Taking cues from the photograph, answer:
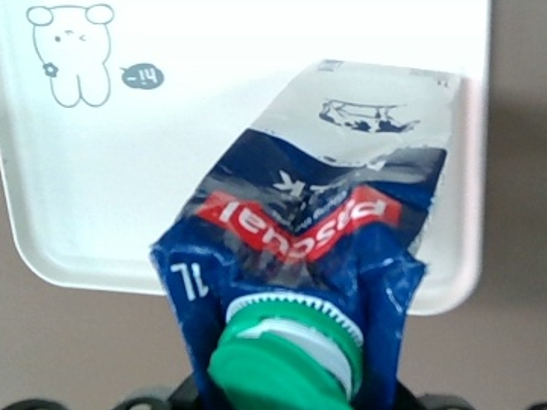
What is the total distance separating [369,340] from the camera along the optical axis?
11.0 centimetres

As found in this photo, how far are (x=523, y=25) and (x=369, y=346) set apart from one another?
240mm

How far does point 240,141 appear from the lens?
160mm

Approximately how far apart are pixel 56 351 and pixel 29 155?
0.490 feet

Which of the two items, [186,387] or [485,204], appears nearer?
[186,387]

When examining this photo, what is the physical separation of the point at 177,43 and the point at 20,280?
0.700ft

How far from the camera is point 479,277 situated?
1.115ft

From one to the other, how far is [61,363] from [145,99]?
0.22 metres

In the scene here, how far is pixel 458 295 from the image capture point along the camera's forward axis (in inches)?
13.24

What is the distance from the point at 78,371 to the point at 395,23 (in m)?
0.33

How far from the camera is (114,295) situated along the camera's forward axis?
1.375ft

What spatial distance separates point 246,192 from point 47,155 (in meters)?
0.29

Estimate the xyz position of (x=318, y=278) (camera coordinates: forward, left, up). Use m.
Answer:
(0.111, -0.009, -0.014)

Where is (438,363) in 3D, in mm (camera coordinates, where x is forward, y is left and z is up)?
(367, -103, -99)

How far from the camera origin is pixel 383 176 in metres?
0.14

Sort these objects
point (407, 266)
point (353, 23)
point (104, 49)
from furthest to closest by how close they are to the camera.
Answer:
point (104, 49) > point (353, 23) > point (407, 266)

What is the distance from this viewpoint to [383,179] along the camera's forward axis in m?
0.13

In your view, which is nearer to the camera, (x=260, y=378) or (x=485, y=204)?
(x=260, y=378)

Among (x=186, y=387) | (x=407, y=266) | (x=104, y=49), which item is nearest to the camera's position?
(x=407, y=266)

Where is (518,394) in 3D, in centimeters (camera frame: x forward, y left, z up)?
(35.8, -15.2, -11.7)

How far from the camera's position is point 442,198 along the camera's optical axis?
1.066 ft

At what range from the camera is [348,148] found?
165 mm
